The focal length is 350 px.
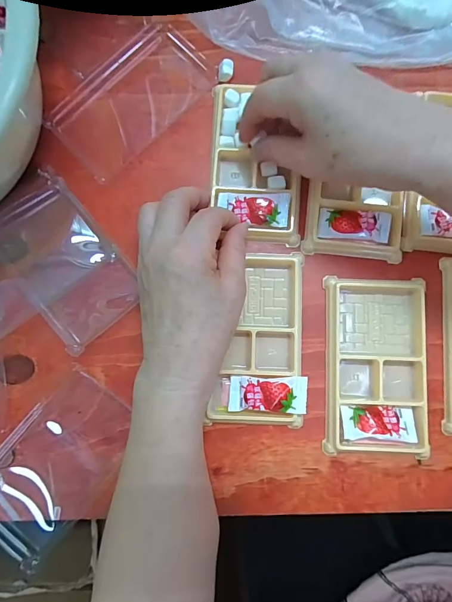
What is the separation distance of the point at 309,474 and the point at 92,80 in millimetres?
380

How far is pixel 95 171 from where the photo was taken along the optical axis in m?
0.297

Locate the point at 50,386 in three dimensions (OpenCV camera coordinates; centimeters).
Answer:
(-14.1, 6.9, 28.5)

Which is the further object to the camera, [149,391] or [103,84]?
[103,84]

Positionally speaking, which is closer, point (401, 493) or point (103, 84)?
point (401, 493)

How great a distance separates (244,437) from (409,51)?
0.348m

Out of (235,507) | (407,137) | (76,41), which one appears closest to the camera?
(407,137)

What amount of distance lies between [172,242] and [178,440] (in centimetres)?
12.4

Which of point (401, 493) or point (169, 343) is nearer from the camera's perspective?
point (169, 343)

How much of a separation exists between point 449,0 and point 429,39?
4.4 centimetres

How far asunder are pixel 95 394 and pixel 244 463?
0.131 meters

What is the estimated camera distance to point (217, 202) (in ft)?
0.961

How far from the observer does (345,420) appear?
0.269 metres

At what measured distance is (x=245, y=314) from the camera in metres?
0.291

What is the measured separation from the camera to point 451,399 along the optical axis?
27.4 cm

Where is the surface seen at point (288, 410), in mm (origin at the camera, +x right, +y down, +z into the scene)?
(48, 83, 268)

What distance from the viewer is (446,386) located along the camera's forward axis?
279 millimetres

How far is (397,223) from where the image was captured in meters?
0.287

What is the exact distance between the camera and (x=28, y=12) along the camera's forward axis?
0.727 feet

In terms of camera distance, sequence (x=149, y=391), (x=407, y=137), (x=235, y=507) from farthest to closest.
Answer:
(x=235, y=507) > (x=149, y=391) > (x=407, y=137)

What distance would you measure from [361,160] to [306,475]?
0.231 meters

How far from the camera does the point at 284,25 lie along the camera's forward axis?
29.5 centimetres

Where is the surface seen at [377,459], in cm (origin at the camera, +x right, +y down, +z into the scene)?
(11.7, 12.3, 27.4)
